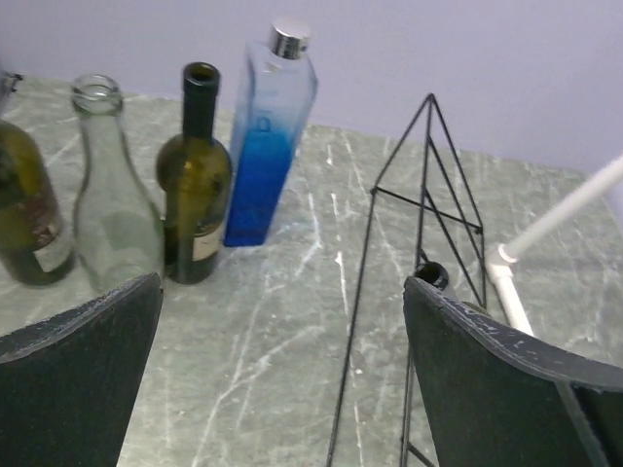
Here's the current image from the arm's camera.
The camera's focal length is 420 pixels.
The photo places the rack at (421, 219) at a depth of 689 millimetres.
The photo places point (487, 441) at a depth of 84 millimetres.
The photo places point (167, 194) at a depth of 390 millimetres.
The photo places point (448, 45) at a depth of 671 millimetres.
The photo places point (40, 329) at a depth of 93 millimetres.
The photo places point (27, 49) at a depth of 630 millimetres.
